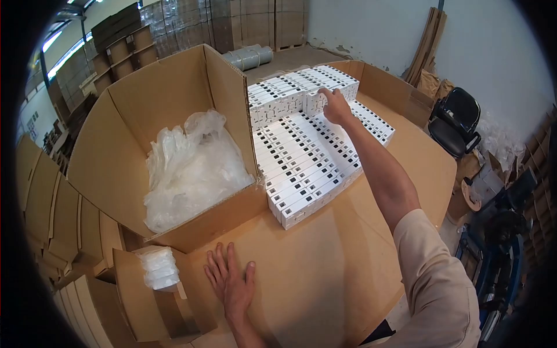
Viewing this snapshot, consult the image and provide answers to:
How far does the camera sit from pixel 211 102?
0.47 metres

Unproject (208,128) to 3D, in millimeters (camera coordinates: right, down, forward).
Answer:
(-215, -88, 430)

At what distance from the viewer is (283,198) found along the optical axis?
0.40 m

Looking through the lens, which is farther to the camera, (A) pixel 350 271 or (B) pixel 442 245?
(A) pixel 350 271

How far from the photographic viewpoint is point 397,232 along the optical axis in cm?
22.9

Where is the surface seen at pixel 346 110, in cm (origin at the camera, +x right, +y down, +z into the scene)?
(15.3, -14.0, 45.5)

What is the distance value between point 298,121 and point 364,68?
1.946 ft

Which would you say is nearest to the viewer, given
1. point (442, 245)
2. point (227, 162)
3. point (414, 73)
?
point (442, 245)

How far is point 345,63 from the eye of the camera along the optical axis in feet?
2.62

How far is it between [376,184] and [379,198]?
2.9 cm

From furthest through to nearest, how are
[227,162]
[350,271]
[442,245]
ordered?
[227,162] → [350,271] → [442,245]

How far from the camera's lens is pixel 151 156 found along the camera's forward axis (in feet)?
1.31

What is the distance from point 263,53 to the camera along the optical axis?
9.090ft

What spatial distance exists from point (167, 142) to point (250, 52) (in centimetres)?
302.3

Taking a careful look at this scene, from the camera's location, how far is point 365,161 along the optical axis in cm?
35.6

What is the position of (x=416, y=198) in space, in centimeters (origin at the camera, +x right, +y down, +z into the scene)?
(21.5, 6.2, 24.6)

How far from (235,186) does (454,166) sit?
37.40 inches

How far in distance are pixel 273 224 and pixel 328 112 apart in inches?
13.40

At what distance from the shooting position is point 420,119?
130.1 cm

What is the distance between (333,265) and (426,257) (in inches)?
10.17

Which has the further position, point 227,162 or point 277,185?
point 227,162

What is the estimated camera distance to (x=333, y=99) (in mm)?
470

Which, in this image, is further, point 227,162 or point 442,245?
point 227,162
